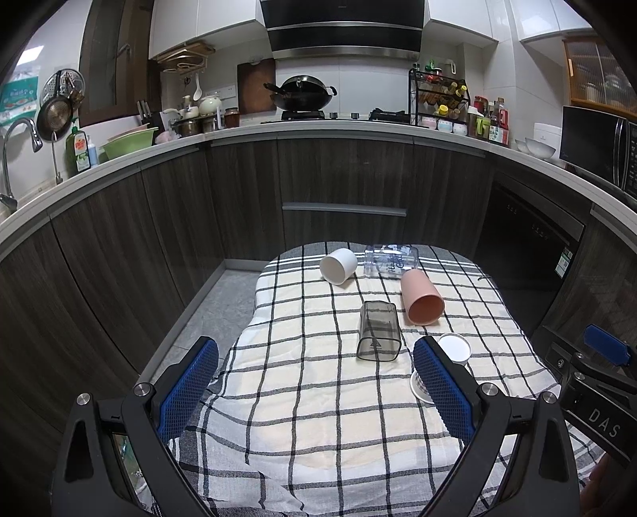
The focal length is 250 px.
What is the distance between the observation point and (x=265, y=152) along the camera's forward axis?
3.331 ft

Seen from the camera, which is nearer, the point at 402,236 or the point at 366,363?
the point at 366,363

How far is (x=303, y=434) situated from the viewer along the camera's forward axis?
0.270 m

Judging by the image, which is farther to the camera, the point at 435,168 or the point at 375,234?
the point at 375,234

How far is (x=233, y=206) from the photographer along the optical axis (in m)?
1.199

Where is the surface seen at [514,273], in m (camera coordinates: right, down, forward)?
(0.768, 0.013, 0.716)

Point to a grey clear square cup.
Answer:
[378,331]

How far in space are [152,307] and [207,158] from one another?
76.4 cm

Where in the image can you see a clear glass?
[391, 261]

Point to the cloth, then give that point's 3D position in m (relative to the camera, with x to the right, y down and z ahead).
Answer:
(319, 418), at (0.004, 0.202, 0.291)

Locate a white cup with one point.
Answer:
[339, 265]

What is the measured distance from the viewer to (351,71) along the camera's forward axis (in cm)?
116.5

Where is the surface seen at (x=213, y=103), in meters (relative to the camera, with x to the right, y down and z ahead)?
(-0.682, -1.106, 1.239)

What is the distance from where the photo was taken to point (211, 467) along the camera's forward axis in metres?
0.180

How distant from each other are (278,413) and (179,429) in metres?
0.273

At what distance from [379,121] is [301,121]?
0.331 meters

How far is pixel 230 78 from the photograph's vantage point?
4.068 ft

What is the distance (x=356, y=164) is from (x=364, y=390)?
3.053 feet

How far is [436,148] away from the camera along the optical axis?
0.876 meters

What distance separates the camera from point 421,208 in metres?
1.050

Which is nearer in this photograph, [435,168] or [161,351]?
[161,351]

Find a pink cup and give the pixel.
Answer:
[421, 303]
